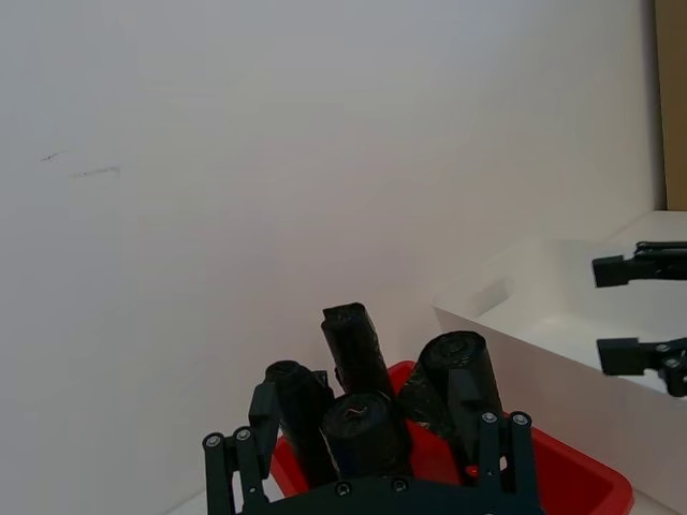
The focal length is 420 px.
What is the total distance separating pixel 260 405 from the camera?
0.16 m

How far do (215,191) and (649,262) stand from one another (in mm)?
367

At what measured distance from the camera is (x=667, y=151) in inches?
27.68

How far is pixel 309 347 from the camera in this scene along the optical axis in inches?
19.42

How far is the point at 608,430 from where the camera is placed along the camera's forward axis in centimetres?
29.5

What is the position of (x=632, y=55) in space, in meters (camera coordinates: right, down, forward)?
(0.480, -0.327, 0.699)

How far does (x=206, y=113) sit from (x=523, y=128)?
43.8 centimetres

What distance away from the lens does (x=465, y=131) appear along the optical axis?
56.2 centimetres

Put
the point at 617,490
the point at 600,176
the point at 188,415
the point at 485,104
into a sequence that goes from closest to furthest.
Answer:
the point at 617,490 < the point at 188,415 < the point at 485,104 < the point at 600,176

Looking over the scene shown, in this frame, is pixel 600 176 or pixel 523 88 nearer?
pixel 523 88

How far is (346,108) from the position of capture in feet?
1.58

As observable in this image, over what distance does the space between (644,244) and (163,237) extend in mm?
391

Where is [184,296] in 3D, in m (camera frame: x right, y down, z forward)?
(-0.162, 0.046, 0.424)

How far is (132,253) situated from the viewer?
15.69 inches

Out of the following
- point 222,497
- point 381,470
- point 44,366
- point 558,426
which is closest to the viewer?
point 222,497

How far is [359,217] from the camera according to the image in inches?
19.98

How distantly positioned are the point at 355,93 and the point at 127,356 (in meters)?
0.37

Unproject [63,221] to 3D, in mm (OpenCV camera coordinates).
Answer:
(-249, -26, 371)

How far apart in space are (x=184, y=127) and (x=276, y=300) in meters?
0.20

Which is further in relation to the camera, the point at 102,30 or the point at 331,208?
the point at 331,208

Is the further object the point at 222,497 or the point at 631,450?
the point at 631,450

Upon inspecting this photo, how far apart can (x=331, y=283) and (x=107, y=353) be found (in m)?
0.24

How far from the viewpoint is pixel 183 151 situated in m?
0.41
